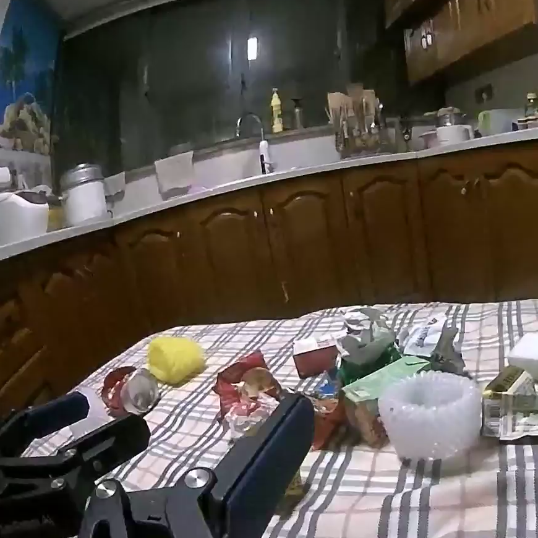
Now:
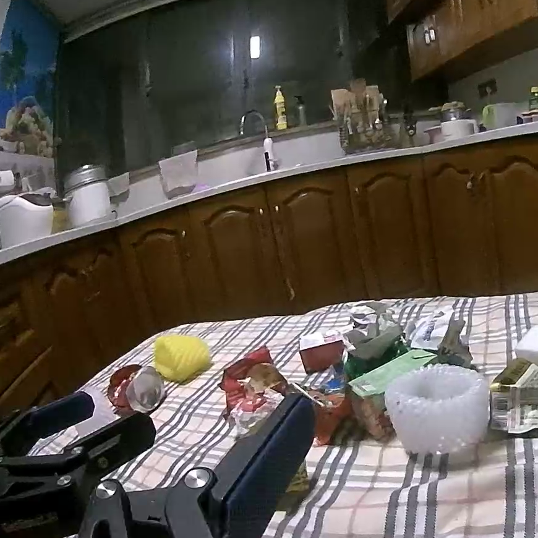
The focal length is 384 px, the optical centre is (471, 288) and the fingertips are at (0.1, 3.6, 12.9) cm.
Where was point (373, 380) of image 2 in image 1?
[367, 385]
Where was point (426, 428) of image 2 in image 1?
[419, 434]
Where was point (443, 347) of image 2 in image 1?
[436, 353]
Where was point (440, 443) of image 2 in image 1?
[433, 449]
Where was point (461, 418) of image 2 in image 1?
[454, 425]
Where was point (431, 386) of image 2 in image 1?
[425, 392]
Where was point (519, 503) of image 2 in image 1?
[511, 509]
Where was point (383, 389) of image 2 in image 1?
[377, 395]
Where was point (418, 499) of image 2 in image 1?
[411, 505]
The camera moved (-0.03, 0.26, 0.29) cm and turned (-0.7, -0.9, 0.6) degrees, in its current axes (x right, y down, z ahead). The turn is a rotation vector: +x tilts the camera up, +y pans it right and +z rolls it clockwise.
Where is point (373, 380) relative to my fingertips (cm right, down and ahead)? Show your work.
Same point in image 1: (367, 385)
Lens distortion: small
Corrected for the turn = (367, 385) rotated by (0.7, 0.9, -0.6) degrees = (375, 381)
Shift in x = 375 - 373 = 2 px, too small to triangulate
Estimated depth ≈ 31.8 cm
Right of the camera ≈ -8.5 cm
Down from the camera ≈ 7.9 cm
From the fingertips = (right, down, depth) - fingertips = (-8.5, 7.9, 31.8) - (0.1, 3.6, 12.9) = (-8.6, 4.3, 18.9) cm
Would the fingertips close on that exact spot? no
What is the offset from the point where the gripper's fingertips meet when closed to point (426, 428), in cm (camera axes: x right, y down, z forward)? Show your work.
Same point in image 1: (419, 434)
Lens distortion: small
Corrected for the turn = (419, 434) rotated by (0.7, 0.9, -0.6) degrees = (427, 429)
Shift in x = 427 - 426 = 1 px, too small to triangulate
Estimated depth ≈ 26.3 cm
Right of the camera ≈ -3.3 cm
Down from the camera ≈ 10.1 cm
From the fingertips = (right, down, depth) - fingertips = (-3.3, 10.1, 26.3) - (0.1, 3.6, 12.9) = (-3.4, 6.5, 13.4) cm
Would the fingertips close on that exact spot? no
